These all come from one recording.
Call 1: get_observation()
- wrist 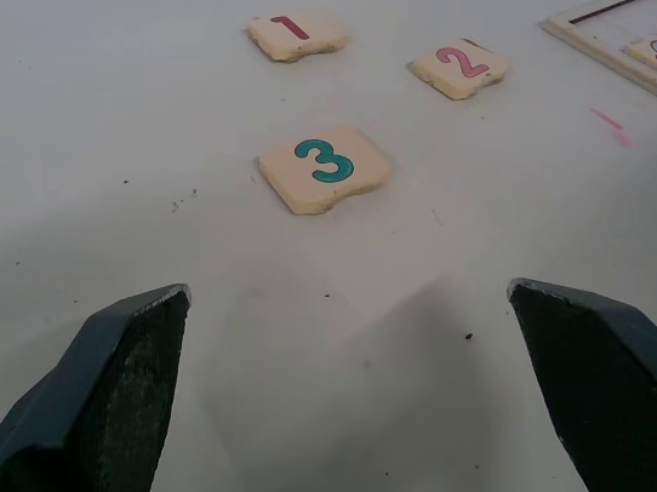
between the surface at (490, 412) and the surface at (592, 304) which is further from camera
The surface at (490, 412)
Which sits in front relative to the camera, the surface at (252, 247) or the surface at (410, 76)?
The surface at (252, 247)
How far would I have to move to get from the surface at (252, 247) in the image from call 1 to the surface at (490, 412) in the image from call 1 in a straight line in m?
Around 0.075 metres
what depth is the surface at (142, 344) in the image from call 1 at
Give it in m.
Around 0.075 metres
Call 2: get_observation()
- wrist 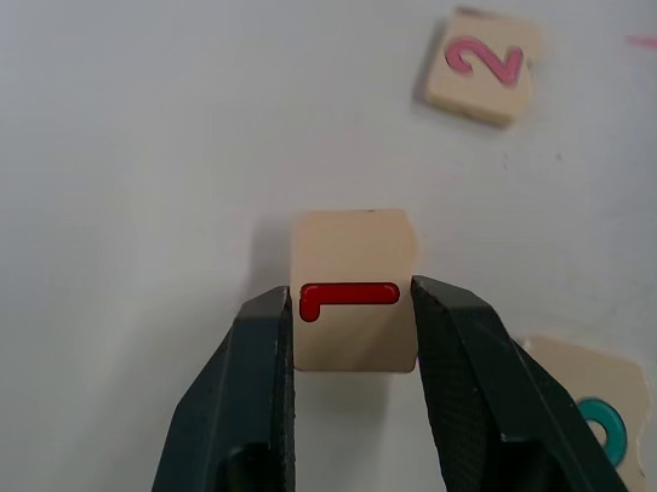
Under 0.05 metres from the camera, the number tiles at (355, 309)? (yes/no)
No
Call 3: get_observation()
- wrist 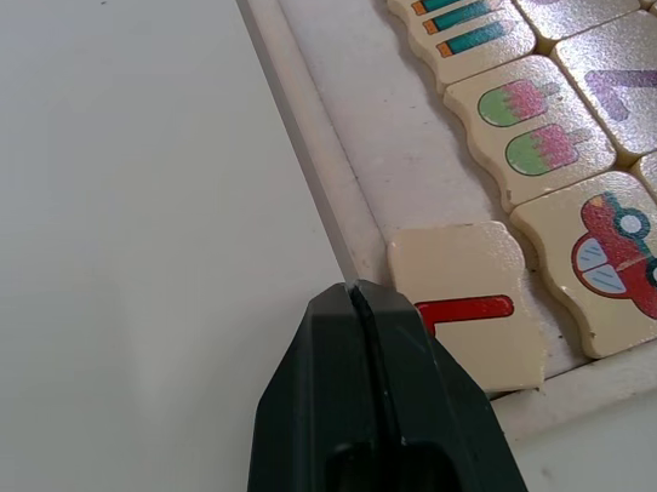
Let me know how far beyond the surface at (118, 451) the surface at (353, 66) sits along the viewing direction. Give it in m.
Around 0.025 metres
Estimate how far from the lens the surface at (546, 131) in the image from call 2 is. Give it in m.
Around 0.141 metres
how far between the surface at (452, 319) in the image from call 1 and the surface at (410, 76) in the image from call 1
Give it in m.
Around 0.113 metres
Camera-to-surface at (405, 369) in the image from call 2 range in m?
Around 0.098 metres
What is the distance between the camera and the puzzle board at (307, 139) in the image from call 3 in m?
Around 0.127 metres
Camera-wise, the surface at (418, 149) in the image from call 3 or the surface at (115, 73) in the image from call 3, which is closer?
The surface at (418, 149) in the image from call 3
